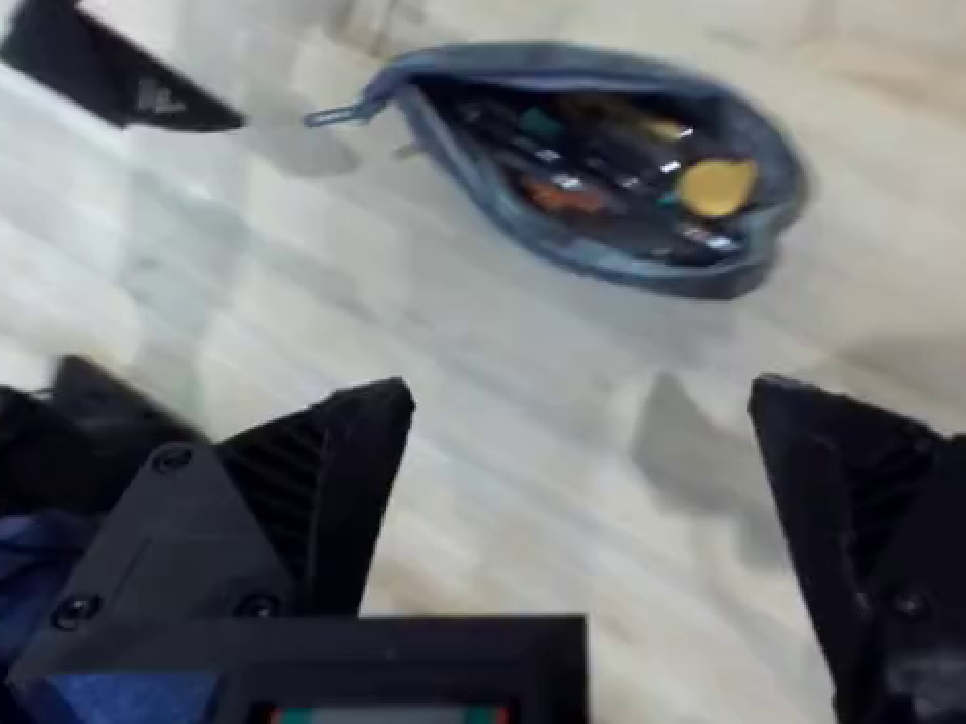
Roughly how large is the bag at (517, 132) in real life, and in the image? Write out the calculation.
True size ≈ 23.4 cm
Edges: (369, 83), (788, 223)
Size in the image = √((788 − 369)² + (223 − 83)²) = 442 px
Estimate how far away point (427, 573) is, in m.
0.476
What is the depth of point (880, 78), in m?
0.395
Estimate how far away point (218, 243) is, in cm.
52.3
